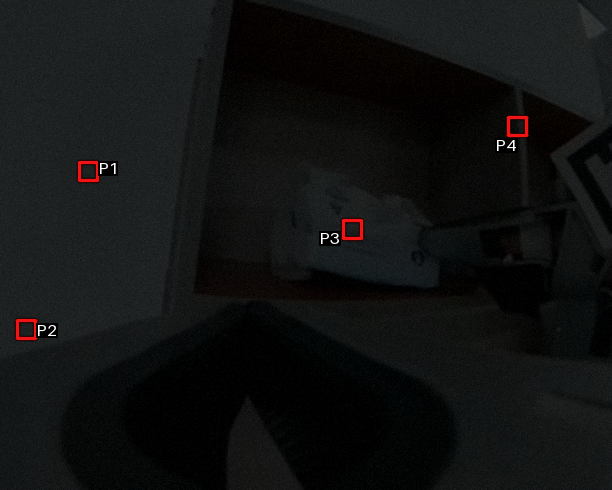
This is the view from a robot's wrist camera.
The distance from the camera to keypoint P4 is 292 millimetres.
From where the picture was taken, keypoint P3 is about 246 millimetres away.
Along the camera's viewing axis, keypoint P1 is 267 millimetres out.
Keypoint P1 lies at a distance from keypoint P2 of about 179 millimetres.
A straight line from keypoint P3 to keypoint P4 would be 213 millimetres long.
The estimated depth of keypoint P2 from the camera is 264 millimetres.
